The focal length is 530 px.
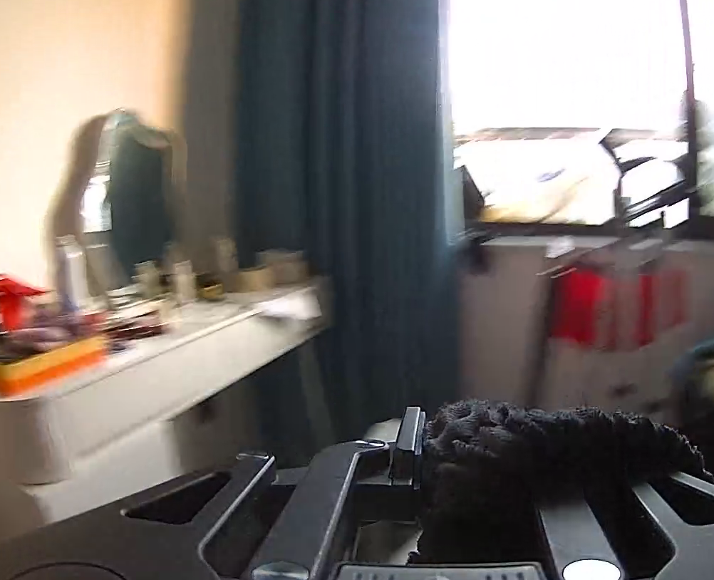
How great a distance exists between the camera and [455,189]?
1.700 meters

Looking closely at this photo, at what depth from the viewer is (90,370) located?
3.017 feet

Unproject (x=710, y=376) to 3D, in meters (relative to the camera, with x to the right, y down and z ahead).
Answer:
(0.966, 0.245, 1.222)

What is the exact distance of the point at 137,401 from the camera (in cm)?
101.2

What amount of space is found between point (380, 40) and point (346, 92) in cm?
23.1

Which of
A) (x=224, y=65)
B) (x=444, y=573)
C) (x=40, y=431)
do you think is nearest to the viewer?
(x=444, y=573)

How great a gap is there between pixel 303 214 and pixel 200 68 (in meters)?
0.654

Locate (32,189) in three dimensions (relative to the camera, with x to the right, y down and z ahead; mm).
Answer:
(-842, -249, 1159)

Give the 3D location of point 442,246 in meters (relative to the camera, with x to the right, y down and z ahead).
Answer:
(0.272, -0.139, 1.693)

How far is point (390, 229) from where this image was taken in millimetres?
1785

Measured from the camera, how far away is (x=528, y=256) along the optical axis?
1678mm

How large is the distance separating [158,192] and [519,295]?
3.943 ft

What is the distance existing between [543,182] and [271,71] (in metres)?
1.072

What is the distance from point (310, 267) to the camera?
1.910 meters

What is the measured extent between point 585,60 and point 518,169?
0.487 metres

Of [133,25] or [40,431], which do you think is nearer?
[40,431]

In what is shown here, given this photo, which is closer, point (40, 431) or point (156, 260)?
point (40, 431)

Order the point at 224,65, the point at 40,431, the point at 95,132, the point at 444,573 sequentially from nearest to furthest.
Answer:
the point at 444,573, the point at 40,431, the point at 95,132, the point at 224,65

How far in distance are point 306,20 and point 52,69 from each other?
1015 millimetres

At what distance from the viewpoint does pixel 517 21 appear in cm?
173.9

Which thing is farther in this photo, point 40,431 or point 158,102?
point 158,102

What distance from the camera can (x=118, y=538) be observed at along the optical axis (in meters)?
0.067

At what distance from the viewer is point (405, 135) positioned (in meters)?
1.724
